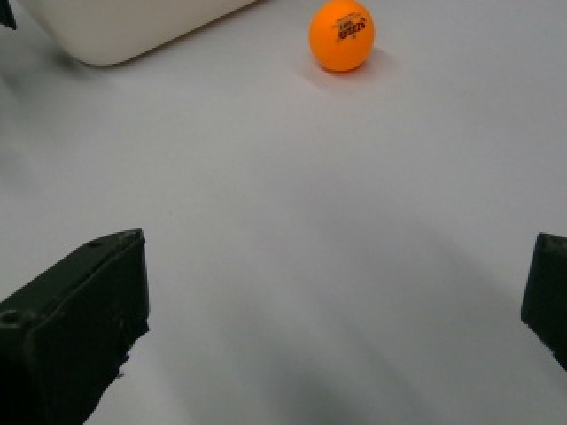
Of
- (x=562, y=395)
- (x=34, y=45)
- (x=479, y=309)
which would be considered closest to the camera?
(x=562, y=395)

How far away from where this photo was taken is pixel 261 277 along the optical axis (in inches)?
6.45

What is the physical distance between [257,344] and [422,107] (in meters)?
0.158

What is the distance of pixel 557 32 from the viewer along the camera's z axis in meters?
0.245

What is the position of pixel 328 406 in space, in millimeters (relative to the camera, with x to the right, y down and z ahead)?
(16, 67, 131)

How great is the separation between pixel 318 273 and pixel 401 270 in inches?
1.36

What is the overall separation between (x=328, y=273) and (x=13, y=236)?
15.6 cm

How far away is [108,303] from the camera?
6.5 centimetres

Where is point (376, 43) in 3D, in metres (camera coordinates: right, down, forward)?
(0.064, -0.116, 0.261)

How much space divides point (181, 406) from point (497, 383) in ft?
0.360

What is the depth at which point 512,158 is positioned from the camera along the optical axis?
0.187 m

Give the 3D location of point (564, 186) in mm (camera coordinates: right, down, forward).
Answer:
(130, -12, 173)

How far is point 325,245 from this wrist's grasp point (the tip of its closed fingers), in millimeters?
58

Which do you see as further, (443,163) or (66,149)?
(66,149)

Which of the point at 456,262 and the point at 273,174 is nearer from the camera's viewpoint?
the point at 456,262

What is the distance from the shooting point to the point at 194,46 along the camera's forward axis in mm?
281

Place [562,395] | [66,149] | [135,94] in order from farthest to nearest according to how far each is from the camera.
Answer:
[135,94] > [66,149] > [562,395]

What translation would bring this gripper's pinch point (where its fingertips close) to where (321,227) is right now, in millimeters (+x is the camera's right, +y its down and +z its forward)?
(5, 0, 63)

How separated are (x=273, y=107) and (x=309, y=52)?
0.203 ft

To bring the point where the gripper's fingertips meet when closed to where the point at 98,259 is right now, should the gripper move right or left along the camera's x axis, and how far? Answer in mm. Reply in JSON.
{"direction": "left", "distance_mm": 43}

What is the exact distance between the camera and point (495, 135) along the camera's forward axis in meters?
0.197

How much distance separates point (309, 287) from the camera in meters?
0.158

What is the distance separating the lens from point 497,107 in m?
0.210

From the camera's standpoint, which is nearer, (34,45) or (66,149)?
(66,149)

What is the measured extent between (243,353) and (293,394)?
2.4 centimetres

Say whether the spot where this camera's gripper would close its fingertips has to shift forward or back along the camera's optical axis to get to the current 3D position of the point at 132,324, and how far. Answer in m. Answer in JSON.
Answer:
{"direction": "back", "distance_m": 0.040}

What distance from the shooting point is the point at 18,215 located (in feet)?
0.658
